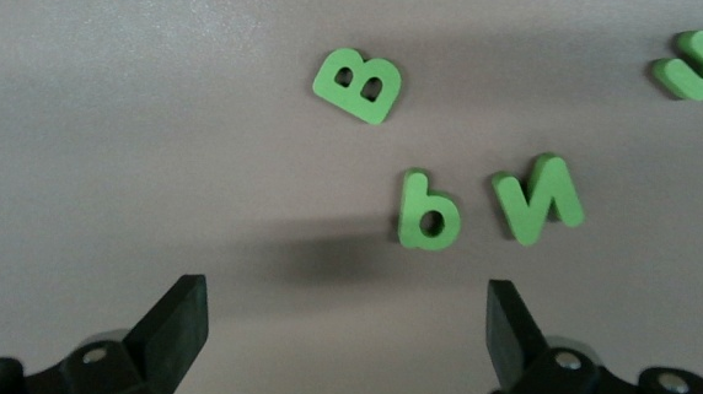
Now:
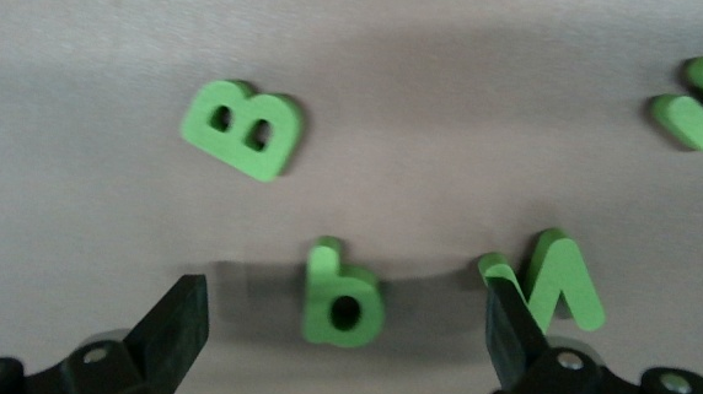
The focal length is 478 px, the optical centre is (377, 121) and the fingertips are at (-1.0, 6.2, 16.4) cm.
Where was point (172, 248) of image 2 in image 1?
[309, 176]
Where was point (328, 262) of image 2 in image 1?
[420, 185]
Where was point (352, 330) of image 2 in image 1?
[437, 236]
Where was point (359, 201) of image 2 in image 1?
[441, 140]
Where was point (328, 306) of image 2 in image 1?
[419, 219]
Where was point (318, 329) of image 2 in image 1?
[412, 237]
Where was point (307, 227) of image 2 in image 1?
[405, 159]
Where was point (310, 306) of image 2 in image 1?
[406, 220]
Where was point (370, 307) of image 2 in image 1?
[451, 218]
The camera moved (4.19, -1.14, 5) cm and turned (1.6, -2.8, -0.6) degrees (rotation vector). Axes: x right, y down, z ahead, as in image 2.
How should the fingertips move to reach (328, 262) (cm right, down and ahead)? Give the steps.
In image 1: (420, 185)
Lens distortion: small
Corrected for the turn = (420, 185) rotated by (-1.6, 2.8, 0.6) degrees = (443, 200)
Disparity in x = 443 - 328 = 115 px
Pixels from centre = 443 - 377 = 66 px
Depth = (focal length * move right - pixels from centre * move ahead) / disparity = (478 * 4.19 - 66 * 5) / 115 = (2002.82 - 330) / 115 = 1672.82 / 115 = 14.5 cm
Right of the camera = (x - centre x) * depth / focal length = (328 - 377) * 14.5 / 478 = -1.5 cm
Down from the camera = (y - centre y) * depth / focal length = (262 - 121) * 14.5 / 478 = 4.3 cm
Offset = (right, down, depth) - fingertips = (-1.5, 4.3, 14.5) - (-1.0, 6.2, 16.4) = (-0.5, -1.9, -1.9) cm
Between the fingers? no
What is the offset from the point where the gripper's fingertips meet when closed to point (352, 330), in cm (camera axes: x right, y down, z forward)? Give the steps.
In image 1: (437, 236)
Lens distortion: small
Corrected for the turn = (437, 236) rotated by (-1.6, 2.8, 0.6) degrees = (460, 252)
Disparity in x = 460 - 352 = 108 px
Pixels from centre = 460 - 377 = 83 px
Depth = (focal length * move right - pixels from centre * move ahead) / disparity = (478 * 4.19 - 83 * 5) / 108 = (2002.82 - 415) / 108 = 1587.82 / 108 = 14.7 cm
Right of the camera = (x - centre x) * depth / focal length = (352 - 377) * 14.7 / 478 = -0.8 cm
Down from the camera = (y - centre y) * depth / focal length = (330 - 121) * 14.7 / 478 = 6.4 cm
Offset = (right, down, depth) - fingertips = (-0.8, 6.4, 14.7) - (-1.0, 6.2, 16.4) = (0.2, 0.2, -1.7) cm
Between the fingers? yes
